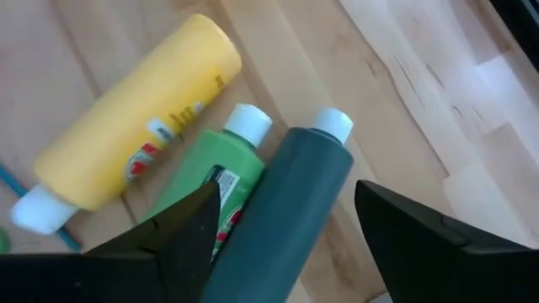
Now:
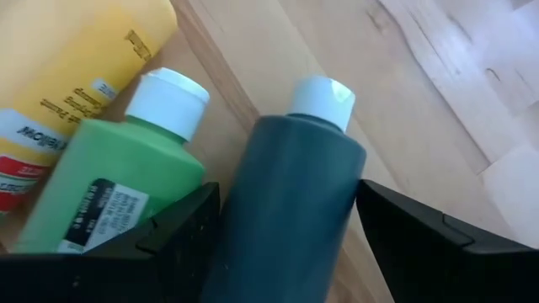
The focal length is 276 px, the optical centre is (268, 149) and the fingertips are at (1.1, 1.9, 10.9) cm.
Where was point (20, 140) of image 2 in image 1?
[156, 135]
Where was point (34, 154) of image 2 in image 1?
[160, 142]
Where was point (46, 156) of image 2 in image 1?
[164, 144]
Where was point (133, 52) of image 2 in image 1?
[216, 86]
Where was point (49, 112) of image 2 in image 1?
[171, 120]
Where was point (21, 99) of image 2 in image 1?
[161, 113]
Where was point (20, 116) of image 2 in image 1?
[159, 122]
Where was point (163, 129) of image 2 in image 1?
[242, 138]
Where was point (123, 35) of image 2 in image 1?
[214, 78]
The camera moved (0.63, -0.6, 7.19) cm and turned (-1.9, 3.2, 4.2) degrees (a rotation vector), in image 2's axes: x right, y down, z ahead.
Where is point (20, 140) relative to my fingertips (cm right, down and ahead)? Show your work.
Match in image 1: (156, 135)
Lens distortion: small
Without the rotation = (156, 135) rotated by (1.9, -3.2, -4.2) degrees = (136, 134)
Parallax in x = 136 − 20 = 116 px
Pixels from centre = 136 − 268 = -132 px
Depth = (focal length × move right − pixels from centre × move ahead) / parallax = (276 × 0.63 − (-132) × 7.19) / 116 = (173.88 − (-949.08)) / 116 = 1122.96 / 116 = 9.7 cm
Right of the camera = (x − centre x) × depth / focal length = (20 − 268) × 9.7 / 276 = -8.7 cm
Down from the camera = (y − centre y) × depth / focal length = (140 − 149) × 9.7 / 276 = -0.3 cm
From the fingertips = (right, down, depth) − fingertips = (-8.7, -0.3, 9.7) − (1.1, 1.9, 10.9) = (-9.8, -2.2, -1.2) cm
Between the fingers? no
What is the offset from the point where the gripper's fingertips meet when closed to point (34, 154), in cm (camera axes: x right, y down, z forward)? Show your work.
Match in image 1: (160, 142)
Lens distortion: small
Without the rotation = (160, 142) rotated by (1.9, -3.2, -4.2) degrees = (141, 141)
Parallax in x = 141 − 34 = 107 px
Pixels from centre = 141 − 268 = -127 px
Depth = (focal length × move right − pixels from centre × move ahead) / parallax = (276 × 0.63 − (-127) × 7.19) / 107 = (173.88 − (-913.13)) / 107 = 1087.01 / 107 = 10.2 cm
Right of the camera ≈ -8.8 cm
Down from the camera ≈ 0.2 cm
From the fingertips = (right, down, depth) − fingertips = (-8.8, 0.2, 10.2) − (1.1, 1.9, 10.9) = (-9.9, -1.7, -0.7) cm
Between the fingers? no
